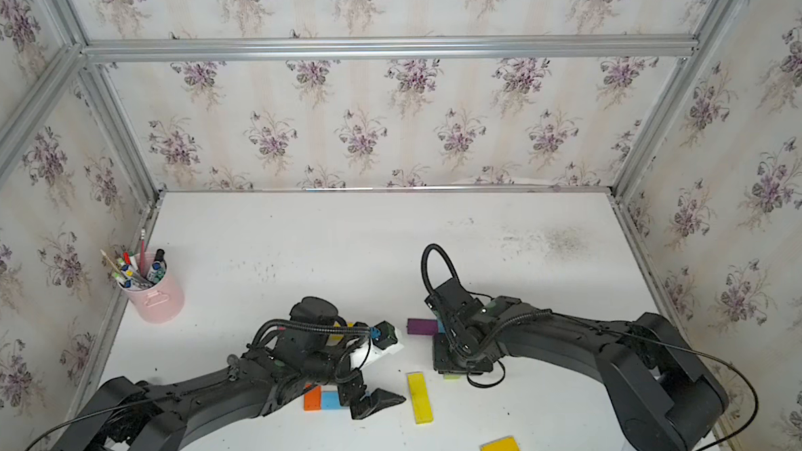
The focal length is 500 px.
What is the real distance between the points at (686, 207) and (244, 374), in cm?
97.1
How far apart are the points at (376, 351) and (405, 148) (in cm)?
60.7
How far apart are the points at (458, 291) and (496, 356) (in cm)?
12.5
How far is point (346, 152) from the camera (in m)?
1.21
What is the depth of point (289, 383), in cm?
65.8
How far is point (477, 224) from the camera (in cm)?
117.6
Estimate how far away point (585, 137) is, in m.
1.19
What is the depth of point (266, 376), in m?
0.62
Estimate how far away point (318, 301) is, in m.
0.74
